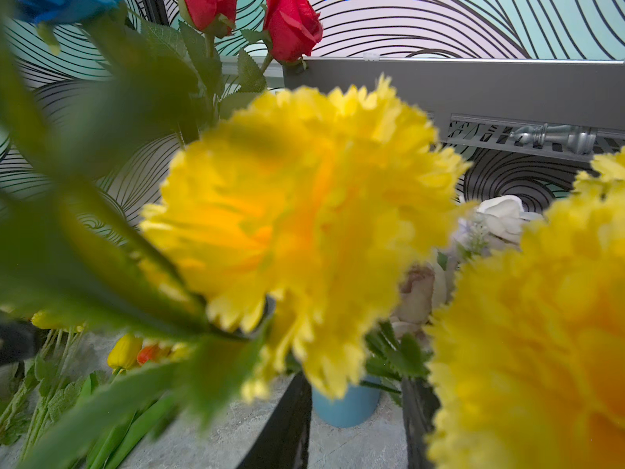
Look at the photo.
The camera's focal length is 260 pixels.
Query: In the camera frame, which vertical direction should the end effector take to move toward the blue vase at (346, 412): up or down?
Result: down
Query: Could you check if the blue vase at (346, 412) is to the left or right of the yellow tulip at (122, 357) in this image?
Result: right
